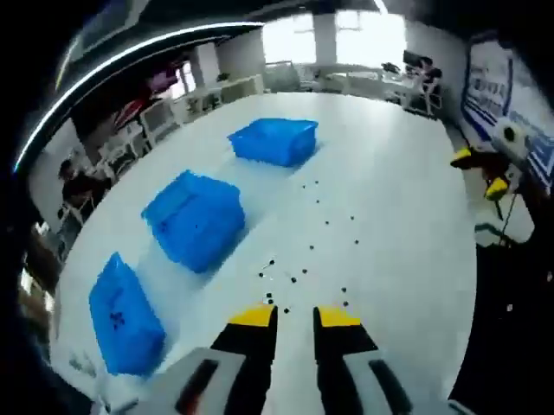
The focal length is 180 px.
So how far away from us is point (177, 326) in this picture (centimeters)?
approximately 17.1 centimeters

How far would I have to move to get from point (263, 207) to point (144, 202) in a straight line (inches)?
approximately 13.5 inches

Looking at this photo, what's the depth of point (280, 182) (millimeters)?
approximately 302 millimeters

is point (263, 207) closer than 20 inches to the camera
yes

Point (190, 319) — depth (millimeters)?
approximately 177 millimeters

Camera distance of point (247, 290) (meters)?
approximately 0.194 meters

